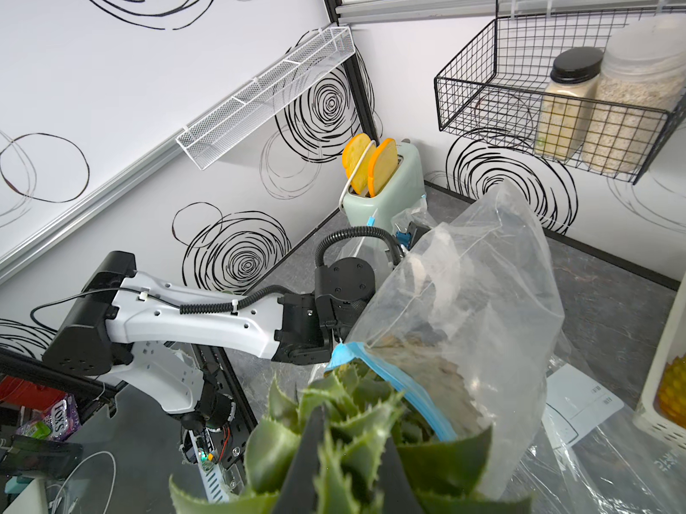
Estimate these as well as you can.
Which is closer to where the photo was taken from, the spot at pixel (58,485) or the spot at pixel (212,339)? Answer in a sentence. Between the spot at pixel (212,339) and the spot at pixel (58,485), the nearer to the camera turns out to be the spot at pixel (212,339).
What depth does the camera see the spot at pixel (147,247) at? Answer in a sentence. From where the picture was taken, the spot at pixel (147,247) is about 69.0 cm away.
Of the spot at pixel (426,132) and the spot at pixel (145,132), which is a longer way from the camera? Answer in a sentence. Of the spot at pixel (426,132) and the spot at pixel (145,132), the camera is farther from the spot at pixel (426,132).
